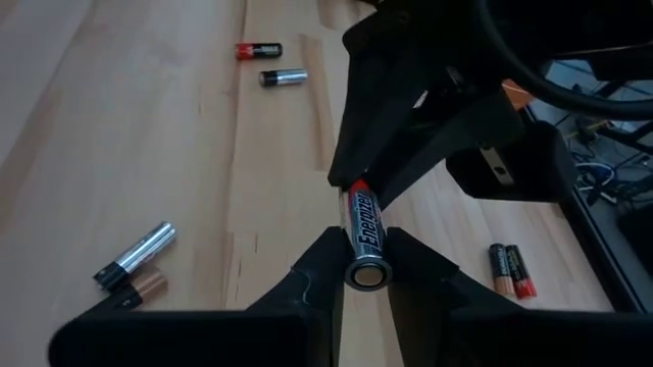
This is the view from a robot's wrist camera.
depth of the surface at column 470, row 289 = 6.5 cm
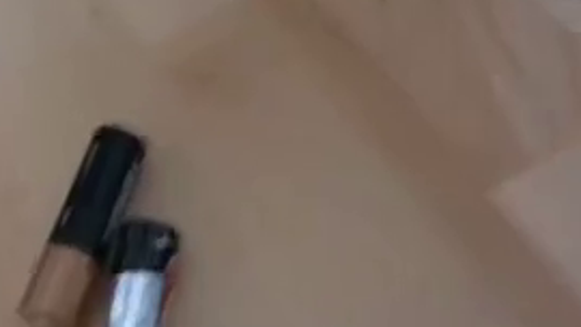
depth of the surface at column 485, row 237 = 16.6 cm
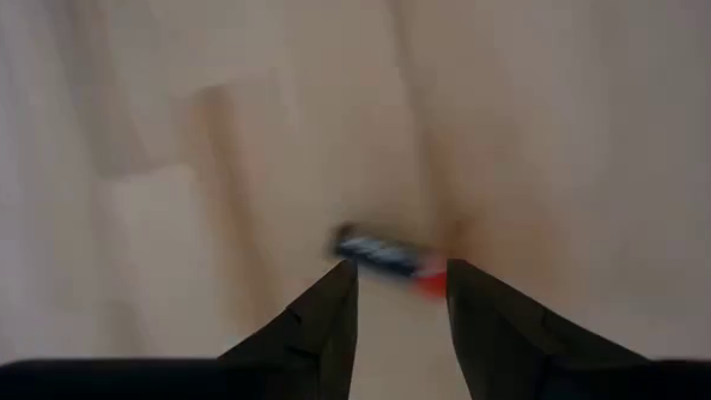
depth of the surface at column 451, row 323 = 9.6 cm
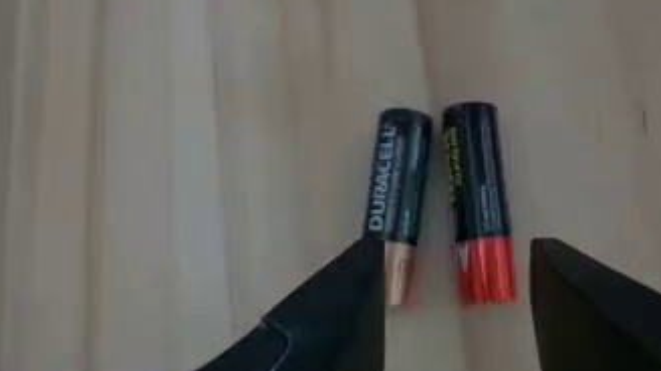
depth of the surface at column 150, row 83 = 18.5 cm
